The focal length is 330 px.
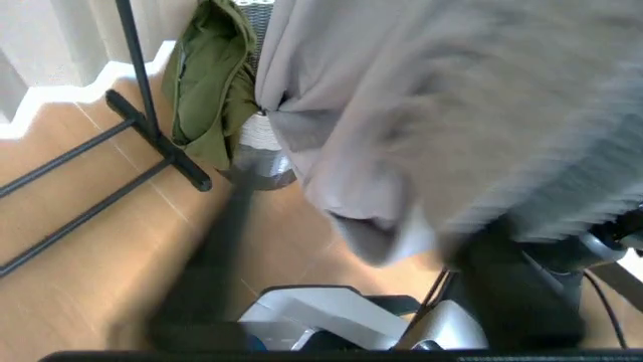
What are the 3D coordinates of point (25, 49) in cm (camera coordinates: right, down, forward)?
(-64.8, -29.2, 73.7)

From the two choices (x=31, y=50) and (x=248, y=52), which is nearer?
(x=248, y=52)

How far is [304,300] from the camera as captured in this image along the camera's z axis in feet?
1.754

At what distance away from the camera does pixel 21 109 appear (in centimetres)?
81.6

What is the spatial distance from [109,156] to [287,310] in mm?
631

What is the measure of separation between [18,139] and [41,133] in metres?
0.047

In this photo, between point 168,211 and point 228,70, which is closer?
point 228,70

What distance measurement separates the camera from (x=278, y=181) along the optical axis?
85.4cm

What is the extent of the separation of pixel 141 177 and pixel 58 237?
0.210 metres

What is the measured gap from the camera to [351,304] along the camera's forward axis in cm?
54.9

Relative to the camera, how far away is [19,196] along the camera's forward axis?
735mm

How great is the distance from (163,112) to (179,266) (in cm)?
44.8

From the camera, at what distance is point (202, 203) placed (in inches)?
32.97

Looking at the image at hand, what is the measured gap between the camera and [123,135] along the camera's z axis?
2.854 feet

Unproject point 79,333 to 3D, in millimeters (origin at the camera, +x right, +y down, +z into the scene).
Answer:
(-466, 303, 648)

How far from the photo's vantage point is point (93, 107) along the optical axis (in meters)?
0.887

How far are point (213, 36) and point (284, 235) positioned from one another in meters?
0.524

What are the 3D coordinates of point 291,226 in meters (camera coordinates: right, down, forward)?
(-0.063, 0.123, 0.873)

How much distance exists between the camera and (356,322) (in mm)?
537

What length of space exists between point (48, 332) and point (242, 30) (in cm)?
67.7
